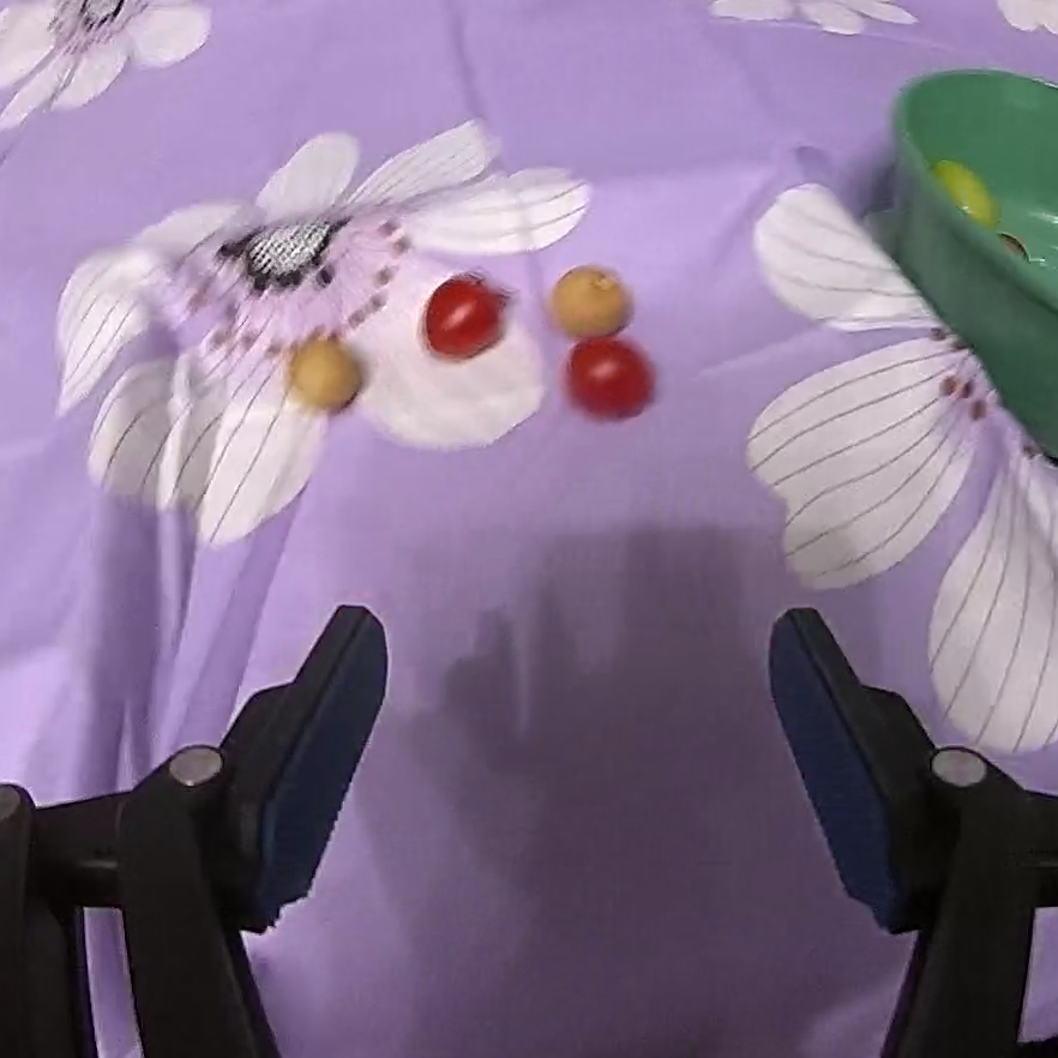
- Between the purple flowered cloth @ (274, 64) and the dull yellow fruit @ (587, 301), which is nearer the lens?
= dull yellow fruit
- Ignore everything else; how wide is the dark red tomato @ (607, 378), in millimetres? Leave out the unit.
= 28
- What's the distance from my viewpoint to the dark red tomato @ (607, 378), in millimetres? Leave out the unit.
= 232
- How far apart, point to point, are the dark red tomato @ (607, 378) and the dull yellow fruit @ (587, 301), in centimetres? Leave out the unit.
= 3.9
